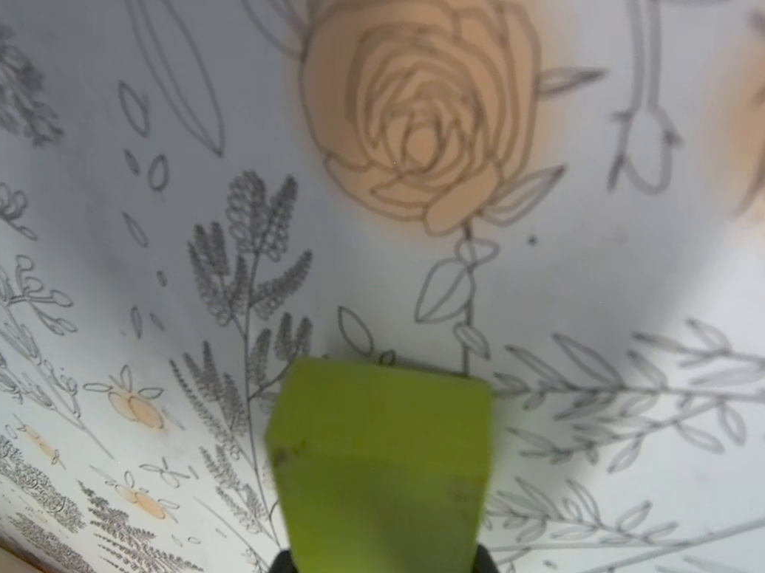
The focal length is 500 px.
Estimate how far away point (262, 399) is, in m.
0.101
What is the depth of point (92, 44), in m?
0.067
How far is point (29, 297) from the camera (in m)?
0.117
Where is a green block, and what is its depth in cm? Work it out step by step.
Location: (376, 435)
Edge pixels: (276, 484), (478, 522)
Size in pixels = √((478 - 276)² + (522 - 484)²) = 206 px
Physical size ≈ 2.8 cm
Distance from the camera = focal length · physical size / size in pixels = 500 · 2.8 / 206 = 6.8 cm
